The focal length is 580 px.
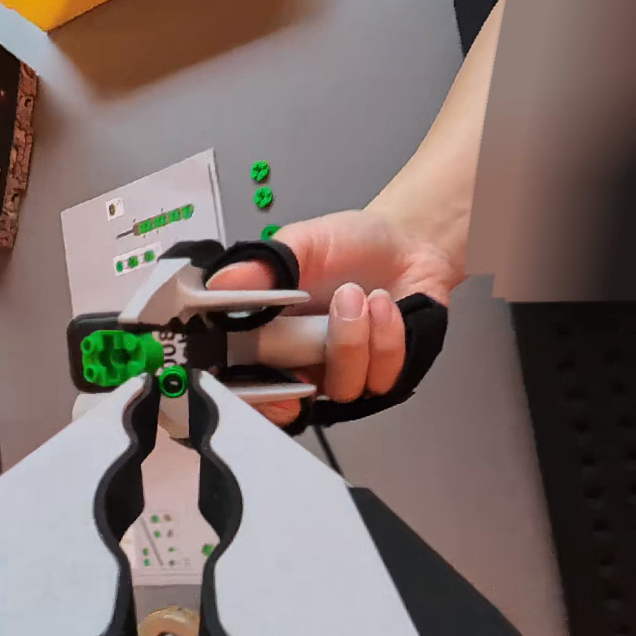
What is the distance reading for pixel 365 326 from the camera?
0.25 meters

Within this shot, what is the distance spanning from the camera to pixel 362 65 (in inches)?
21.06

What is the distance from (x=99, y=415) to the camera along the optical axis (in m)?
0.11

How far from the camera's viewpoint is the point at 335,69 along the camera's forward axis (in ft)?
1.77

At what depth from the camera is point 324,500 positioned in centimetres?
9.2

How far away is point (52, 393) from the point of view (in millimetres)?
551

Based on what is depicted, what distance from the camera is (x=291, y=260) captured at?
0.24 meters

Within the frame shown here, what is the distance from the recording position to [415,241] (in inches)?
11.77
